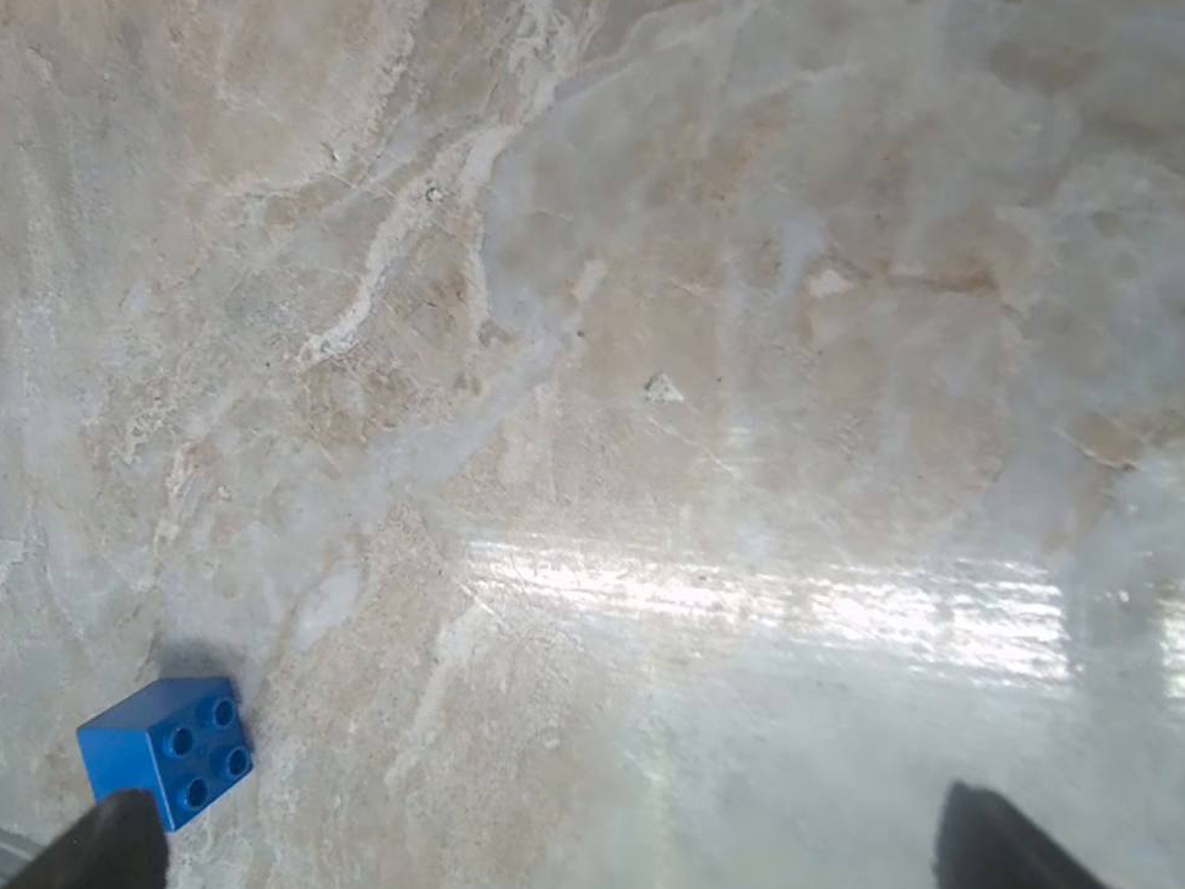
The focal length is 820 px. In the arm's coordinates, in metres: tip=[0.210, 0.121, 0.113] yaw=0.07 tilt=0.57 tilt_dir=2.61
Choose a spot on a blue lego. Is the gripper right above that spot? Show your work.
Blue lego: at (168, 741)
Spot straight below the gripper: (757, 536)
Offset right in the image ≈ -0.170 m
Offset up in the image ≈ -0.081 m
Image right, in the arm's axes = (cos(yaw), sin(yaw)) = (cos(0.07), sin(0.07)) = (0.998, 0.070)
Image up, in the arm's axes = (-sin(yaw), cos(yaw)) = (-0.070, 0.998)
Move = offset right · image right + offset up · image up = -0.170 · (0.998, 0.070) + (-0.081) · (-0.070, 0.998) = (-0.164, -0.093) m
Goal = tip + move = (0.210, 0.121) + (-0.164, -0.093) = (0.046, 0.028) m
Distance to move = √((-0.164)² + (-0.093)²) = 0.189 m
Lined up (within 0.02 m)? 0.189 ≥ 0.02, so no
